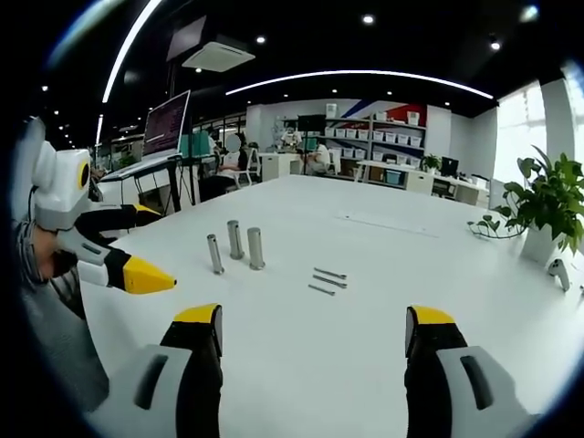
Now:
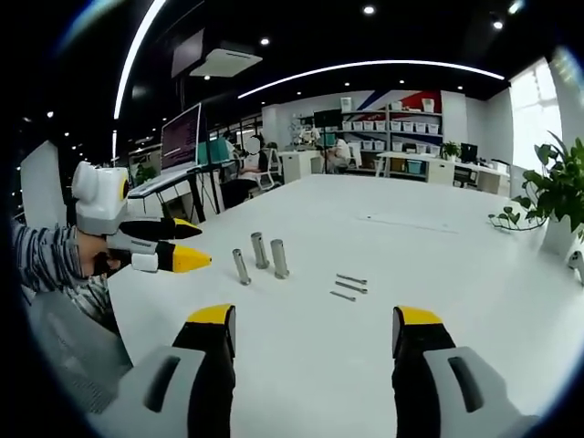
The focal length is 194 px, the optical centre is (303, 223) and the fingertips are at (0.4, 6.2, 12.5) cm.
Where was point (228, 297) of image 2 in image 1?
[202, 289]
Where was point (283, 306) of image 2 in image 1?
[258, 297]
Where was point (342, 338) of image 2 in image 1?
[322, 332]
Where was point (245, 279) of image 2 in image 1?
[219, 269]
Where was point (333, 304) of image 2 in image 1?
[311, 297]
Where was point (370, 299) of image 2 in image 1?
[349, 294]
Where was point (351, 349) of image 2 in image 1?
[333, 344]
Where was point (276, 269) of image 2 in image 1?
[251, 260]
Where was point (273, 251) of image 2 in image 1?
[249, 240]
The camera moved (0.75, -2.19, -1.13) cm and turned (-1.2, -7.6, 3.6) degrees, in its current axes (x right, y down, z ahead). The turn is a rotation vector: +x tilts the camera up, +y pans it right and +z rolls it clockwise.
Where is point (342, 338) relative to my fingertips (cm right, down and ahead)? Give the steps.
Same point in image 1: (322, 332)
Lens distortion: too large to triangulate
Estimated depth ≈ 19.5 cm
Right of the camera ≈ 4.6 cm
Down from the camera ≈ 13.4 cm
Offset = (right, down, depth) − fingertips = (4.6, 13.4, 19.5) − (0.4, 6.2, 12.5) = (4.2, 7.2, 7.0) cm
Between the fingers? no
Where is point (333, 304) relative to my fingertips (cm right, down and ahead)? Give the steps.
Same point in image 1: (311, 297)
Lens distortion: too large to triangulate
Estimated depth ≈ 24.9 cm
Right of the camera ≈ 4.1 cm
Down from the camera ≈ 11.1 cm
Offset = (right, down, depth) − fingertips = (4.1, 11.1, 24.9) − (0.4, 6.2, 12.5) = (3.7, 4.9, 12.4) cm
Between the fingers? no
